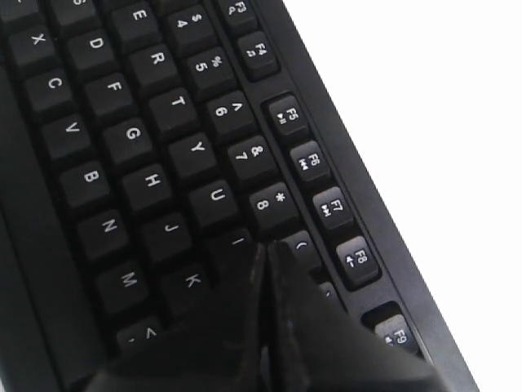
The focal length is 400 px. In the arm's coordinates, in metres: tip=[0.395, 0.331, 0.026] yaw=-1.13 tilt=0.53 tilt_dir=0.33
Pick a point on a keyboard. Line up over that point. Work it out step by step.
Keyboard: pixel (174, 136)
Spot straight below the gripper: (260, 287)
Offset right in the image ~ -0.032 m
Offset up in the image ~ 0.053 m
Image right, in the arm's axes = (cos(yaw), sin(yaw)) = (cos(-1.13), sin(-1.13)) = (0.427, -0.904)
Image up, in the arm's axes = (-sin(yaw), cos(yaw)) = (0.904, 0.427)
Move = offset right * image right + offset up * image up = -0.032 * (0.427, -0.904) + 0.053 * (0.904, 0.427) = (0.034, 0.052) m
Goal = tip + move = (0.395, 0.331) + (0.034, 0.052) = (0.429, 0.383) m
Length of the move = sqrt(0.034**2 + 0.052**2) = 0.062 m
Lined up already (within 0.02 m)? 0.062 >= 0.02, so no
